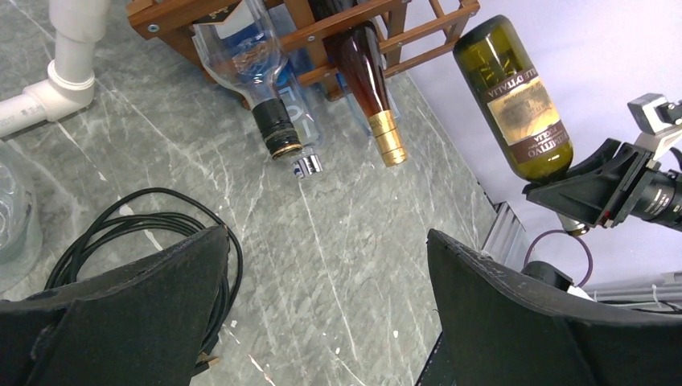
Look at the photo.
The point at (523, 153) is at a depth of 41.8 centimetres.
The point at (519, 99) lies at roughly 40.1 centimetres from the camera.
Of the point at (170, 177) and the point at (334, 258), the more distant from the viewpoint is the point at (334, 258).
